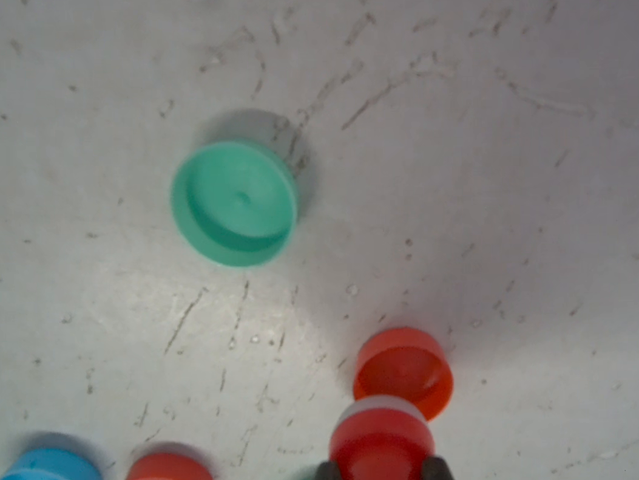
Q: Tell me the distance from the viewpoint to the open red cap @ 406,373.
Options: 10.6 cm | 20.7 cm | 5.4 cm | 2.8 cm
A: 10.6 cm
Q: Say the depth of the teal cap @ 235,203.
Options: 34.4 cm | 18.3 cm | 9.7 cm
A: 9.7 cm
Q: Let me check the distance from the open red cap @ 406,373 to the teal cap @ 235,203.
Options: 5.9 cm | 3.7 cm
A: 5.9 cm
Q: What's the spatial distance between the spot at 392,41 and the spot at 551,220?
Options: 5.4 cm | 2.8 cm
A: 5.4 cm
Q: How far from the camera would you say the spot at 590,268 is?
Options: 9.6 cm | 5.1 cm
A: 9.6 cm
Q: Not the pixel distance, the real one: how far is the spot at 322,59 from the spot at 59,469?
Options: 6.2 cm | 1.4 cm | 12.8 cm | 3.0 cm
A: 12.8 cm
